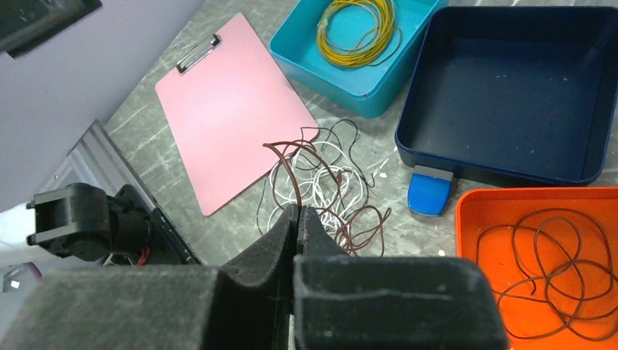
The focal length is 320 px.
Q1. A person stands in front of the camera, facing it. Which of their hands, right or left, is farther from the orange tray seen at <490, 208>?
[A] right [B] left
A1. A

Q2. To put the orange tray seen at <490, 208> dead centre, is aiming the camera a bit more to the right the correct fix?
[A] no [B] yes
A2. B

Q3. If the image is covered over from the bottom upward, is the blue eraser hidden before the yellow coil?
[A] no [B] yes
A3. B

